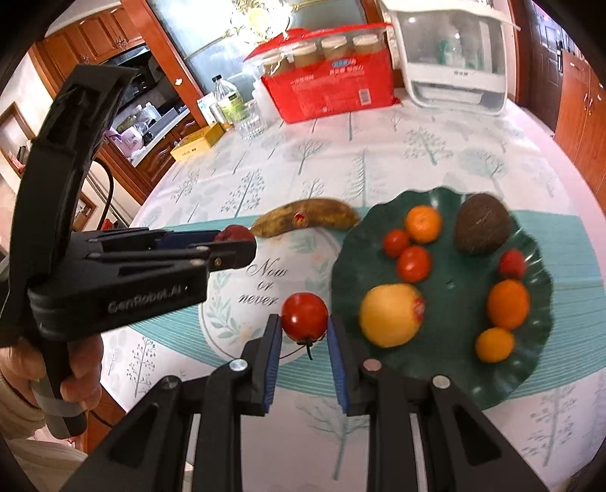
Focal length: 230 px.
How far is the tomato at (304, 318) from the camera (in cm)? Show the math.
True span ≈ 2.8 cm
Edges: (292, 340), (317, 295)
Apparent span = √((317 - 292)² + (340 - 295)²) = 51 px
Distance = focal length × true span / apparent span = 230 × 2.8 / 51 = 12.6 cm
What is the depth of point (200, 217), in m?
0.413
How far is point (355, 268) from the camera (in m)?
0.231
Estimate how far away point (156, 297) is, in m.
0.074
